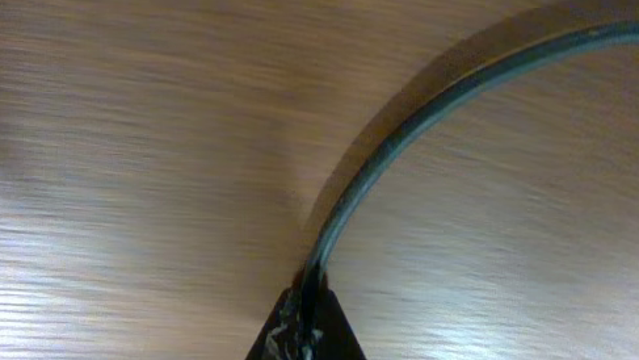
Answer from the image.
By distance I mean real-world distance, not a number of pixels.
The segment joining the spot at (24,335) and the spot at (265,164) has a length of 7.1 centimeters.
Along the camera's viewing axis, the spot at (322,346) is 6.8 centimeters out.
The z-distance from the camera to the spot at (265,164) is 8.7 centimeters.
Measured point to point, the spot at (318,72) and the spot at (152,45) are 3.2 centimeters apart.
